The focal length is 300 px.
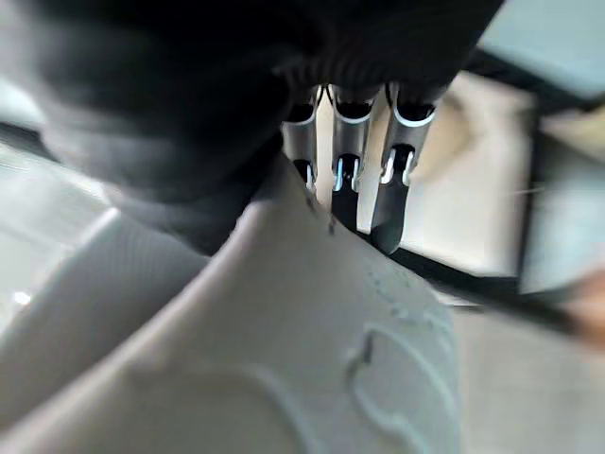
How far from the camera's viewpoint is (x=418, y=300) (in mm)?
128

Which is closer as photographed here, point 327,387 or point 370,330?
point 327,387

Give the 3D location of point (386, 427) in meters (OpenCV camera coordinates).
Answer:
(0.023, 0.043, 0.068)

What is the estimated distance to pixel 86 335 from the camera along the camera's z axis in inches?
2.42

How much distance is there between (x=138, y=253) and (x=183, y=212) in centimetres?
1.9

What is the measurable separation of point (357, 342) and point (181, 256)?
0.05 metres

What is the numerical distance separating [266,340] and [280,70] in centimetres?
4.4

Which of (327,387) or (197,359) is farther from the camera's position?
(327,387)

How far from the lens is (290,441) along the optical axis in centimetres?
5.5

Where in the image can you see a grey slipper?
(284, 340)

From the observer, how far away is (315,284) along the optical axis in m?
0.08

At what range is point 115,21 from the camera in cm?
3.3

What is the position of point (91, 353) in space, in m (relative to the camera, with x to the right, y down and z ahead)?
(-0.040, 0.023, 0.061)

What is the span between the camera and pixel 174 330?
0.05 meters

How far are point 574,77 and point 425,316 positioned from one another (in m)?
0.31

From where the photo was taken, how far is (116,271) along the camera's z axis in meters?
0.07

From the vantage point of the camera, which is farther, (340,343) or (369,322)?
(369,322)

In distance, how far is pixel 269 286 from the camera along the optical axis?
0.195 ft
